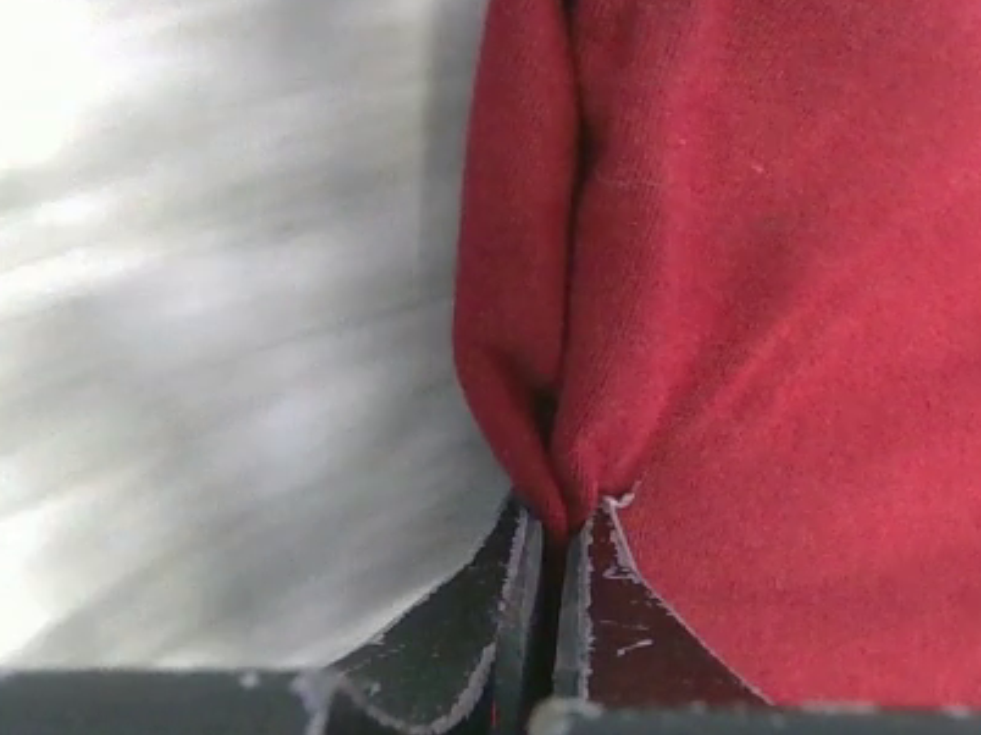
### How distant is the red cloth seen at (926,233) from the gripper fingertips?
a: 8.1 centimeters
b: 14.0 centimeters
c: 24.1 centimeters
a

